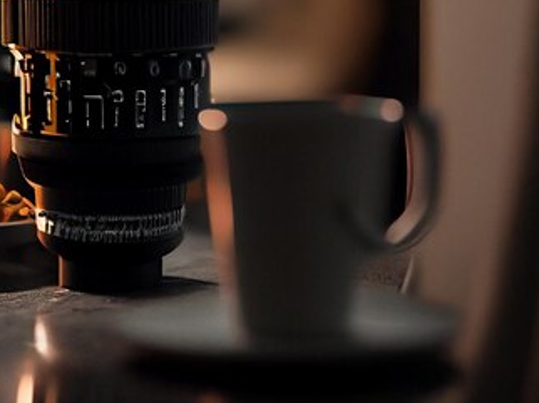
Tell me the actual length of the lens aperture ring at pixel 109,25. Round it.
My estimate is 8 cm.
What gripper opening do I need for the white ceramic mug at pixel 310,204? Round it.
9 cm
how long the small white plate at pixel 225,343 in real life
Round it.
I'd guess 12 cm.
